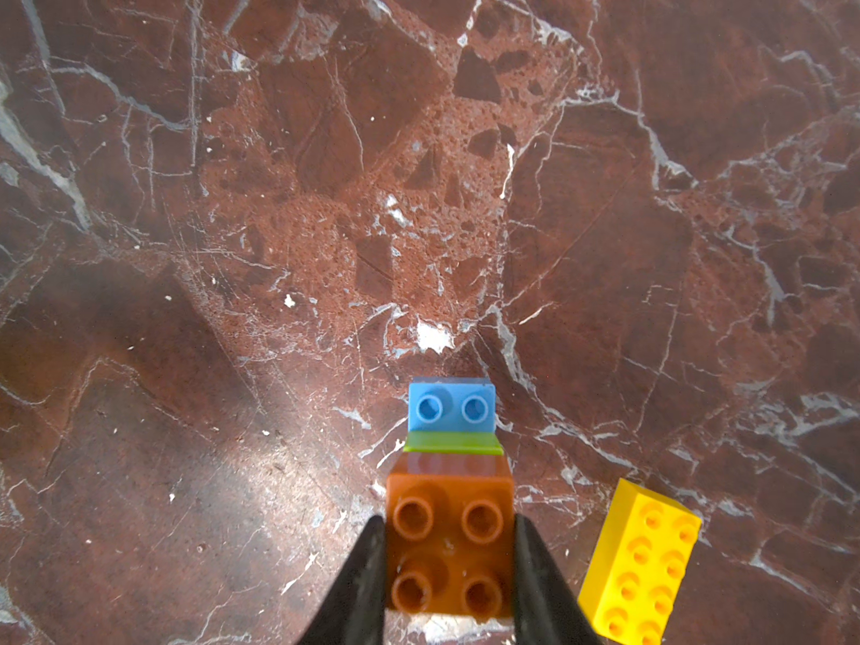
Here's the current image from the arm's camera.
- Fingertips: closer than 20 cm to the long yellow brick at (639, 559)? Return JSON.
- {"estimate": true}
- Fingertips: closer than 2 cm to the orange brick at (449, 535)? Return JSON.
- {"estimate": true}
